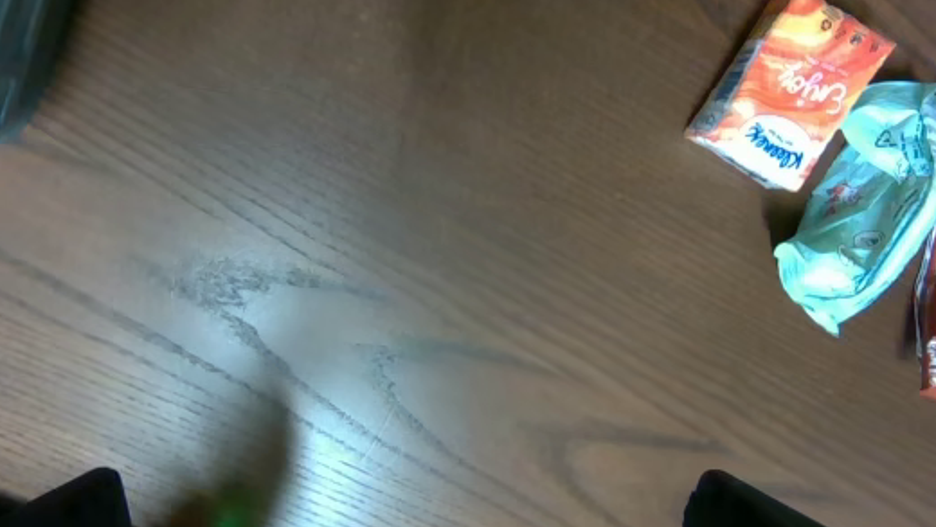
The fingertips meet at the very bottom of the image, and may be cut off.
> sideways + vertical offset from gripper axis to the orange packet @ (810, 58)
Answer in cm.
17.7 cm right; 5.4 cm up
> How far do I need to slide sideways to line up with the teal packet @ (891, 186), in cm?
22.6 cm right
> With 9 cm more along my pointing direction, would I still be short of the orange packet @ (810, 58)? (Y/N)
Y
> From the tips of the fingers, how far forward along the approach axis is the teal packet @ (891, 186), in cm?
19.4 cm
